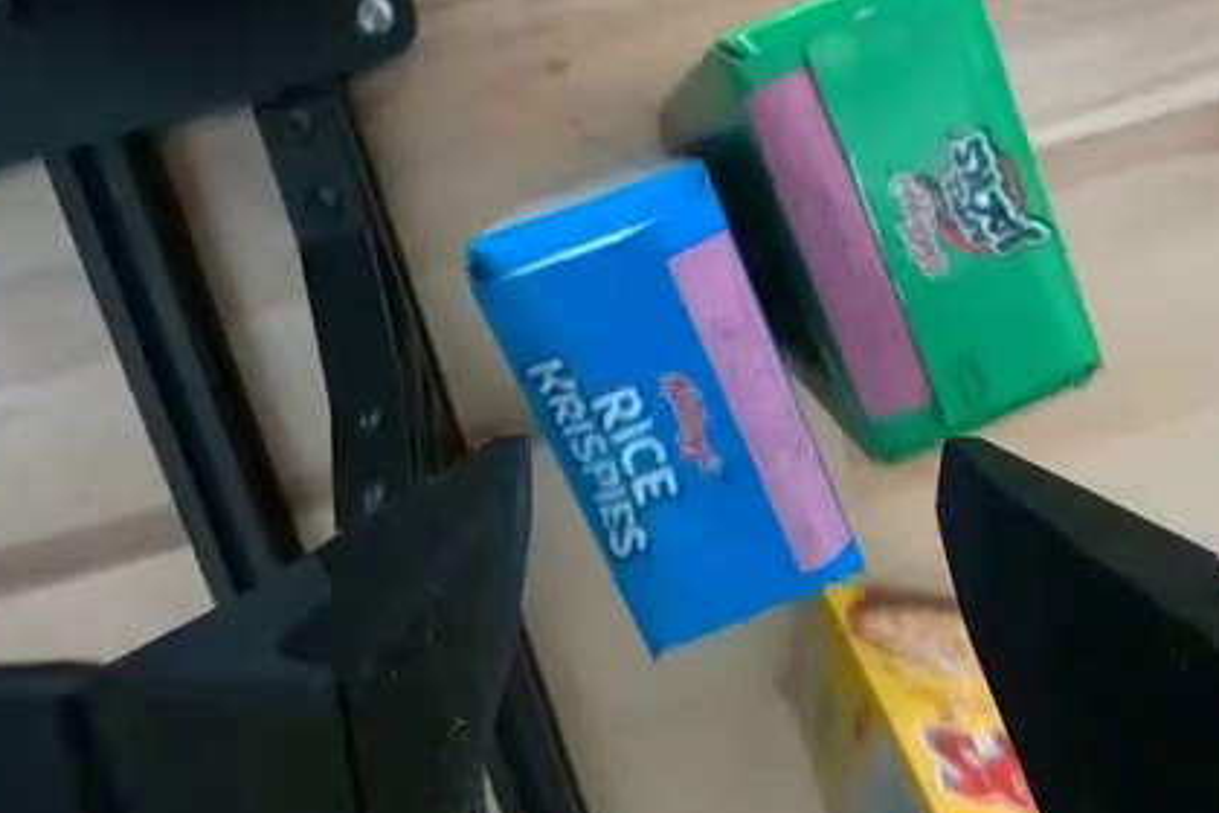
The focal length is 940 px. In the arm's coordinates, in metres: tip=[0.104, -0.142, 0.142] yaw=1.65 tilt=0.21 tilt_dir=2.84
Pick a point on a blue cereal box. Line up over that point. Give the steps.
Blue cereal box: pixel (657, 399)
Going straight down, the gripper lands at: (720, 426)
Error right in the image ≈ -0.010 m
Error up in the image ≈ 0.004 m
Image right, in the arm's axes = (cos(yaw), sin(yaw)) = (cos(1.65), sin(1.65)) = (-0.079, 0.997)
Image up, in the arm's axes = (-sin(yaw), cos(yaw)) = (-0.997, -0.079)
Move = error right × image right + error up × image up = -0.010 × (-0.079, 0.997) + 0.004 × (-0.997, -0.079) = (-0.003, -0.010) m
Target = tip + move = (0.104, -0.142) + (-0.003, -0.010) = (0.101, -0.152) m
Length of the move = √((-0.003)² + (-0.010)²) = 0.010 m
Lined up before the move (within 0.02 m)? 0.010 < 0.02, so yes
